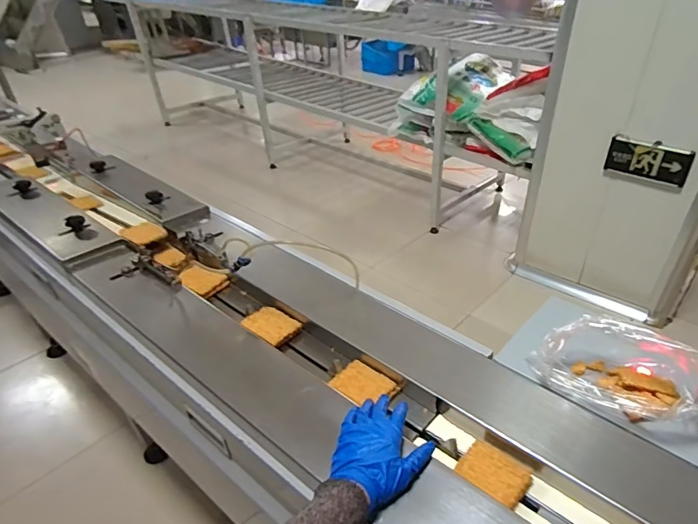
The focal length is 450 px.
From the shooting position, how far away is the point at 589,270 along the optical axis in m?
2.034

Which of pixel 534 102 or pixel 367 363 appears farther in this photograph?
pixel 534 102

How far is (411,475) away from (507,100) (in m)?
2.130

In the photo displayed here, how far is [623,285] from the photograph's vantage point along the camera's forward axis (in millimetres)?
1953

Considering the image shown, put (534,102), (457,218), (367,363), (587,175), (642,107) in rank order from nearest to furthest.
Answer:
(367,363) < (642,107) < (587,175) < (534,102) < (457,218)

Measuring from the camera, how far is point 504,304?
2122mm

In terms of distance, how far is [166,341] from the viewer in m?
0.914

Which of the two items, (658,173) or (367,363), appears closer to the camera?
(367,363)

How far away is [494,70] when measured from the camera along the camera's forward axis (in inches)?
102.99

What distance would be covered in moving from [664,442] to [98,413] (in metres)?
1.737

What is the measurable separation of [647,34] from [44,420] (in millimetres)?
2496

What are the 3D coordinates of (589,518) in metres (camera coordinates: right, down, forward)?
(0.305, 0.325, 0.506)

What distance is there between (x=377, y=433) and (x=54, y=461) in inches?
57.58

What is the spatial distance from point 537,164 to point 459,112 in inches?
19.53

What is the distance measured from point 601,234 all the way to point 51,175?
6.643 feet

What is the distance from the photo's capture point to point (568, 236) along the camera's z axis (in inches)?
79.83

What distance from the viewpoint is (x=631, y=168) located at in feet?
5.657

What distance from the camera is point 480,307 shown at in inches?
83.19

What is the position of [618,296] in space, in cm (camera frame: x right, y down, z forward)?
(129.2, 16.5, 199.3)

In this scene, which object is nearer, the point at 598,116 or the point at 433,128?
the point at 598,116

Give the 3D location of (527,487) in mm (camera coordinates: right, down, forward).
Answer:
(236, 296, 541)

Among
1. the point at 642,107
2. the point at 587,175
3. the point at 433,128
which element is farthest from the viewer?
the point at 433,128

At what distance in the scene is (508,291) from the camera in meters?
2.218
